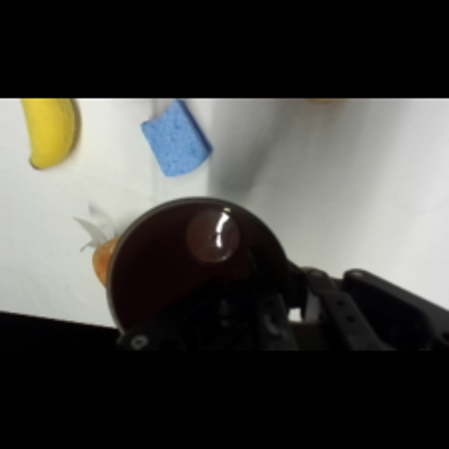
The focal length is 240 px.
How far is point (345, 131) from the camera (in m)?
0.292
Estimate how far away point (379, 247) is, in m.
0.341
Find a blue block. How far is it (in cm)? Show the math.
Location: (179, 147)
Endpoints: (154, 153), (197, 127)
Apparent span = sqrt((197 - 154)**2 + (153 - 127)**2) = 50 px
Real span ~ 5.8 cm
Depth = focal length * real span / apparent span = 240 * 5.8 / 50 = 27.8 cm
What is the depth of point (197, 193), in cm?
34.3
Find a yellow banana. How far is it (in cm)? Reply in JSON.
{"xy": [51, 123], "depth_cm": 28.8}
